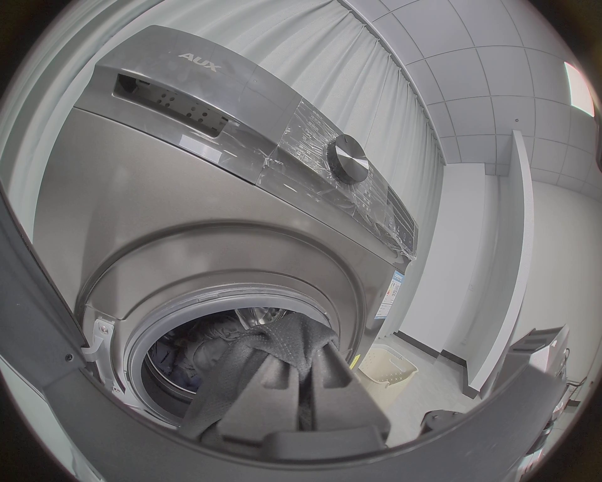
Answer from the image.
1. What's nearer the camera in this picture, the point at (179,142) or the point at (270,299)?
The point at (179,142)
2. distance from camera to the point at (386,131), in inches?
40.0 inches
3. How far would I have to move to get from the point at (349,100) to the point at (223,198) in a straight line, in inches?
44.3 inches
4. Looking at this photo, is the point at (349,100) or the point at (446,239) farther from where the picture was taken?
The point at (446,239)
